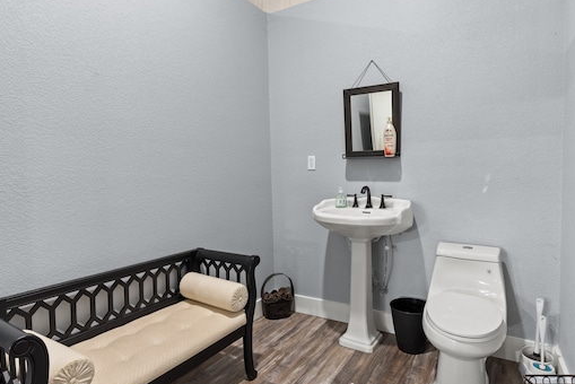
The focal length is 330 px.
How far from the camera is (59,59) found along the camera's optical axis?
1.51 metres

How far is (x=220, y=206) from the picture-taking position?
2.37 meters

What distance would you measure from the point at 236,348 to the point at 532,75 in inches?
97.9

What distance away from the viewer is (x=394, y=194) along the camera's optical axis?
231 cm

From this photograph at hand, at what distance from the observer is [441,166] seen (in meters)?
2.13

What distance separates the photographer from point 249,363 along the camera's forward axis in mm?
1894

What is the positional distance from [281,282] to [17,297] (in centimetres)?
188

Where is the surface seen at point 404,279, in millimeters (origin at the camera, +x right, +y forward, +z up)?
(836, 2312, -621)

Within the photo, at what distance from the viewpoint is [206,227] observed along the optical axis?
2.26m

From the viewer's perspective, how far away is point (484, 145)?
198 cm

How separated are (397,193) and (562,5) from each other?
1370 millimetres

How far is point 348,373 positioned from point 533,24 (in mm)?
2261

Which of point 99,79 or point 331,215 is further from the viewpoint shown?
point 331,215

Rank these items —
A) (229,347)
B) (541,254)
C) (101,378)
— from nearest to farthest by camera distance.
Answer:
(101,378)
(541,254)
(229,347)

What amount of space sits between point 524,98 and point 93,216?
95.2 inches

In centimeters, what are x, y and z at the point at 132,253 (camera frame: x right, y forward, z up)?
(-84, 183, -34)

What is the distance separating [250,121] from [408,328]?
1.86 meters

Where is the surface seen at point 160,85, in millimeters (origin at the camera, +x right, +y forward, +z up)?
(-737, 1948, 624)

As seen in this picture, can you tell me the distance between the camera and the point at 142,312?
1.83 m

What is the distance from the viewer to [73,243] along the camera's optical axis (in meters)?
1.58

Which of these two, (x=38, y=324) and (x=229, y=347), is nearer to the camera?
(x=38, y=324)

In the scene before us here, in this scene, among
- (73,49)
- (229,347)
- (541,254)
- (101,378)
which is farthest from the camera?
(229,347)
